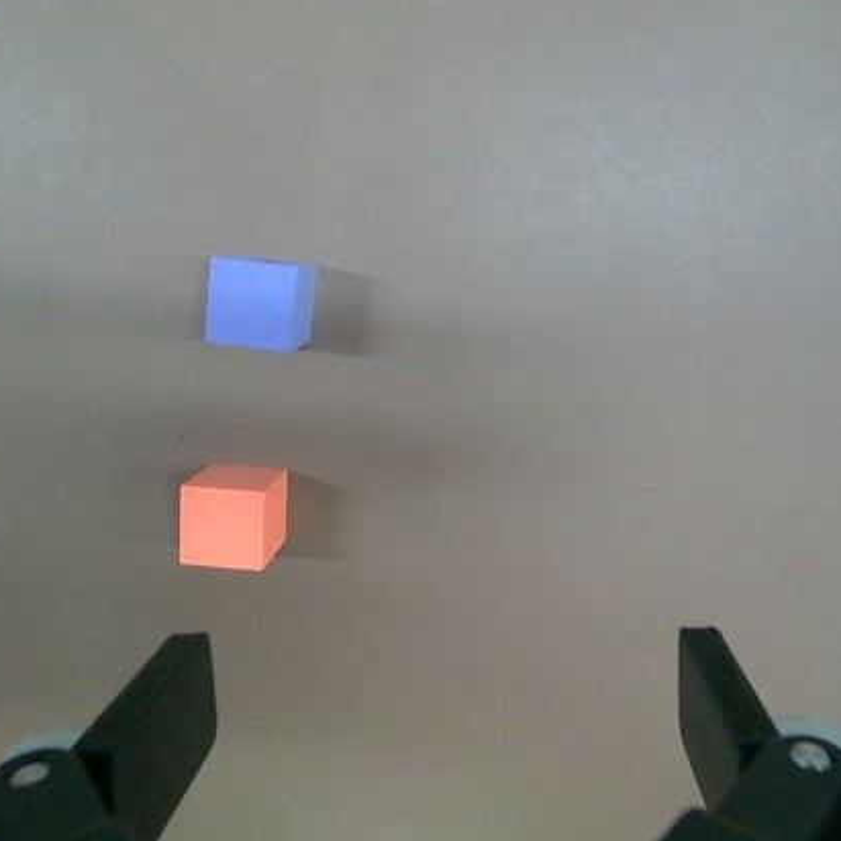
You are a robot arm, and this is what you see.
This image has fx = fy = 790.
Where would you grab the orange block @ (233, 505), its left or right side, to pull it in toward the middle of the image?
right
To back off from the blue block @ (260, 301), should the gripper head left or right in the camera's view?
right
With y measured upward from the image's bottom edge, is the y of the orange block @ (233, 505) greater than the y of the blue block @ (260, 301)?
no
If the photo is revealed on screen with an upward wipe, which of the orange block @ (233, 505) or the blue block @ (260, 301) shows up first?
the orange block
